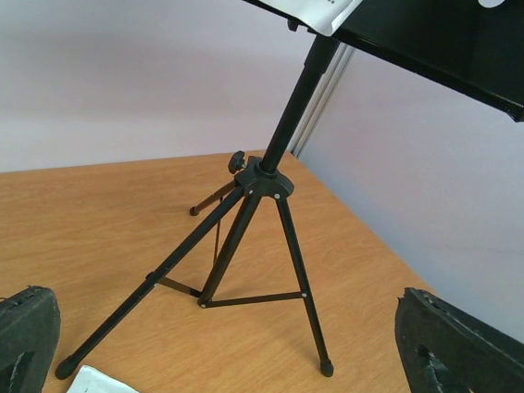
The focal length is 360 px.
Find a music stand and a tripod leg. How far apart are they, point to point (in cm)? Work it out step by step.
Music stand: pixel (441, 57), depth ≈ 24.9 cm
Tripod leg: pixel (70, 363), depth ≈ 41.1 cm
Gap in the image plane ≈ 44.0 cm
Depth gap = 41.1 - 24.9 = 16.2 cm
Distance = √(gap in the image plane² + depth gap²) = √(44.0² + 16.2²) = 46.9 cm
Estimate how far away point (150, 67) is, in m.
0.660
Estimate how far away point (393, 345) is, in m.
0.609
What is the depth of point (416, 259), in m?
0.821
